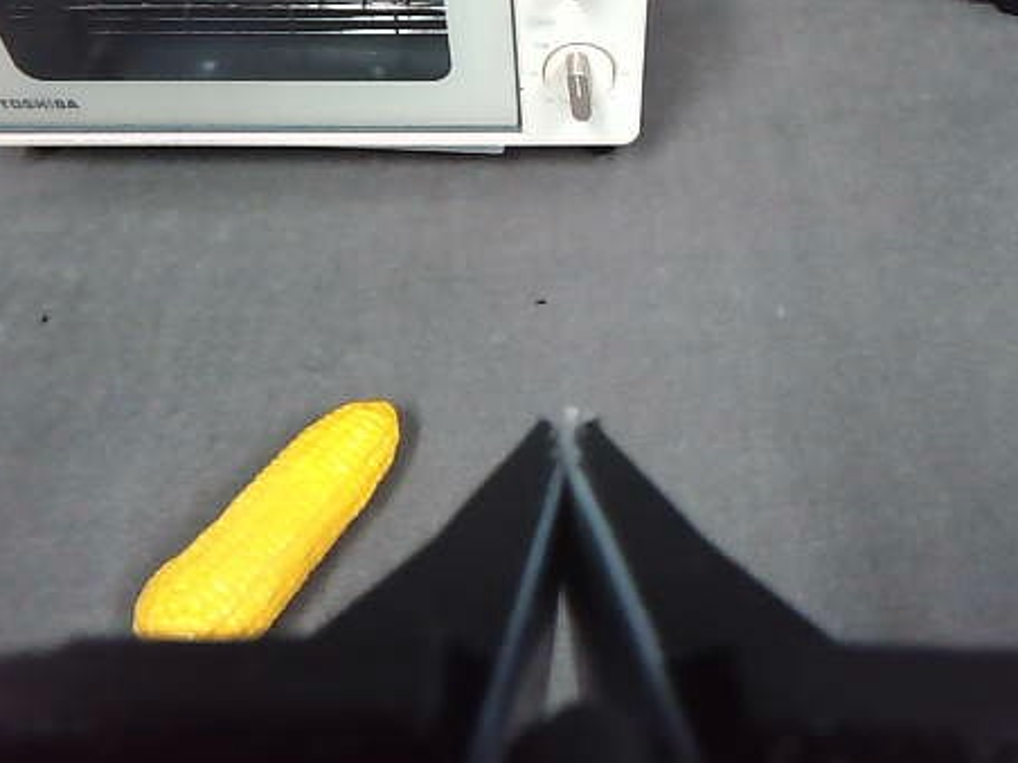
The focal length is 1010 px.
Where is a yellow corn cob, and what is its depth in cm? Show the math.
Pixel: (224, 588)
Edge pixels: (240, 494), (312, 569)
Size in pixels = sqrt((312 - 240)**2 + (569 - 494)**2) = 104 px
Actual size ~ 4.1 cm
Distance = focal length * actual size / size in pixels = 1010 * 4.1 / 104 = 39.8 cm
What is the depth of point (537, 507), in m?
0.103
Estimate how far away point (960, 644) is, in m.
0.407
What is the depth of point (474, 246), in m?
0.544
